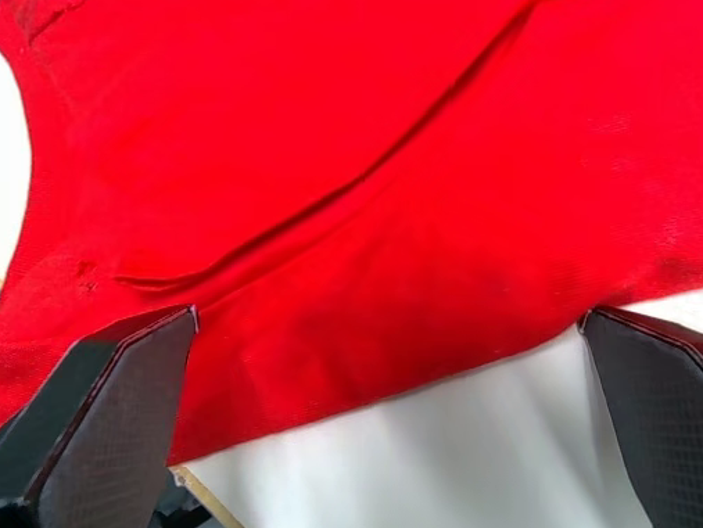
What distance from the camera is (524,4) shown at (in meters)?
0.103

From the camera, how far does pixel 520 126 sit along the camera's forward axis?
0.334ft

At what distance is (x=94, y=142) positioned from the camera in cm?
13.3

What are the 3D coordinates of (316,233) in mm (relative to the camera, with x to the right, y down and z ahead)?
(-7, -6, 111)

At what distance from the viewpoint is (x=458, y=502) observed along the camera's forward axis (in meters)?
0.102

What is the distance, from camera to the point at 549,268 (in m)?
0.094

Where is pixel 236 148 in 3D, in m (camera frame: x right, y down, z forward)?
(-0.026, -0.026, 0.122)

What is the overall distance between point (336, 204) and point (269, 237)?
0.052ft

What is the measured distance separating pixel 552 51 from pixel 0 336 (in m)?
0.131

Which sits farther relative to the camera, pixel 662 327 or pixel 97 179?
pixel 97 179

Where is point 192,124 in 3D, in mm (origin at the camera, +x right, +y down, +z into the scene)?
(-37, -33, 128)

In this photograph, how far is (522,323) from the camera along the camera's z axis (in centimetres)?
9.7

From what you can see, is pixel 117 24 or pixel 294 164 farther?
pixel 117 24

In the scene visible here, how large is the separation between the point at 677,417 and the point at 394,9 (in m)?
0.093

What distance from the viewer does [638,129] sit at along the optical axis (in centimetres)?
9.6

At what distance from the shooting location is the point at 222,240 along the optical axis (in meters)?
0.115

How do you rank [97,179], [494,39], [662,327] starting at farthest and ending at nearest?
[97,179] → [494,39] → [662,327]

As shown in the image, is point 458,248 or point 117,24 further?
point 117,24

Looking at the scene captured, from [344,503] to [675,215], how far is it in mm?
82

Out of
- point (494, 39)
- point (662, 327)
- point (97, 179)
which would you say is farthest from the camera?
point (97, 179)

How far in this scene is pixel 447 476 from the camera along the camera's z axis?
10.3 centimetres

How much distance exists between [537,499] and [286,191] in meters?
0.077
